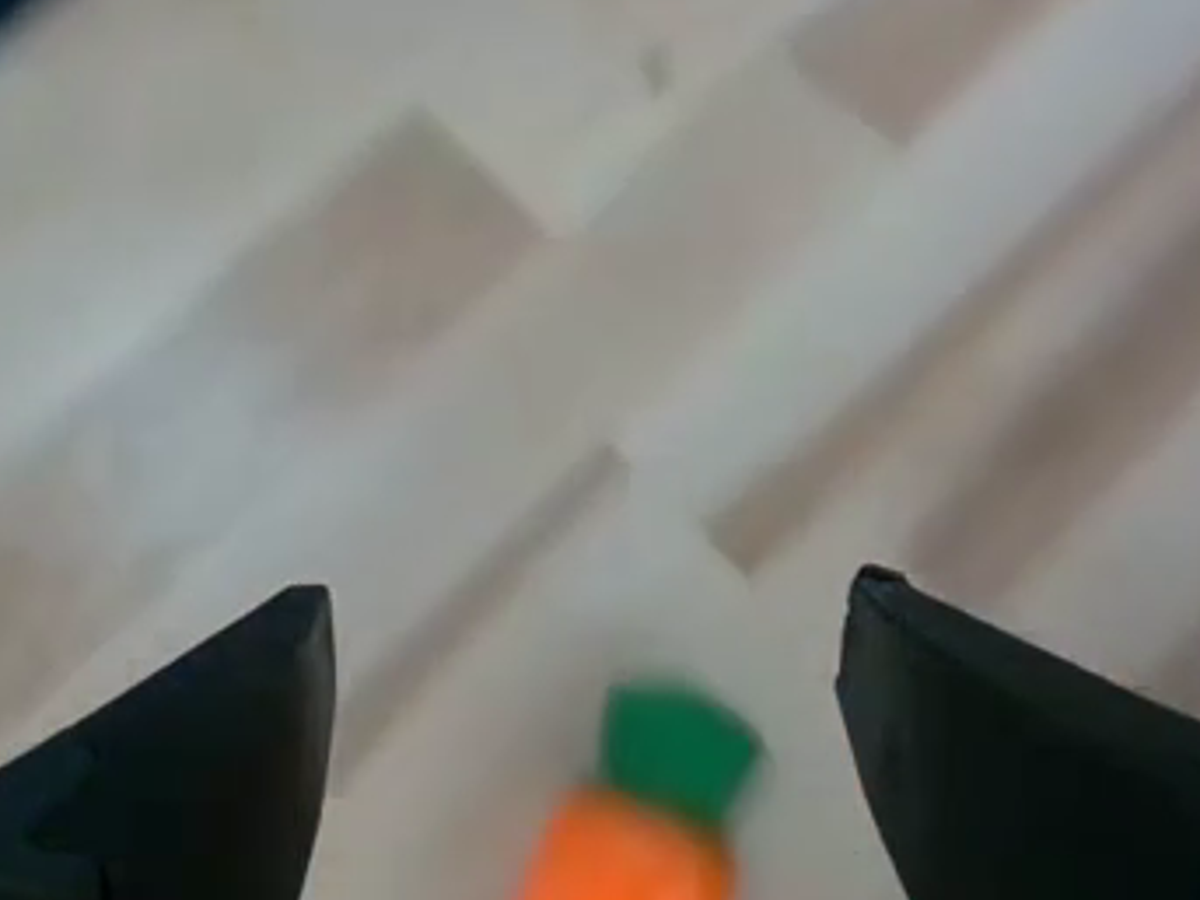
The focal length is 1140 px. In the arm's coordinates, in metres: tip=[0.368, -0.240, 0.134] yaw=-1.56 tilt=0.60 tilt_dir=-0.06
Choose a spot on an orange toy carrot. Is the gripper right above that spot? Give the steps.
Orange toy carrot: pixel (627, 887)
Spot straight below the gripper: (491, 681)
Gap right in the picture ~ 0.023 m
Gap up in the picture ~ -0.037 m
Picture right, in the arm's axes = (cos(yaw), sin(yaw)) = (cos(-1.56), sin(-1.56)) = (0.011, -1.000)
Picture up, in the arm's axes = (-sin(yaw), cos(yaw)) = (1.000, 0.011)
Move = gap right * picture right + gap up * picture up = 0.023 * (0.011, -1.000) + (-0.037) * (1.000, 0.011) = (-0.037, -0.023) m
New position = tip + move = (0.368, -0.240) + (-0.037, -0.023) = (0.331, -0.263) m
Distance to move = sqrt((-0.037)**2 + (-0.023)**2) = 0.044 m
Lined up (within 0.02 m)? 0.044 >= 0.02, so no
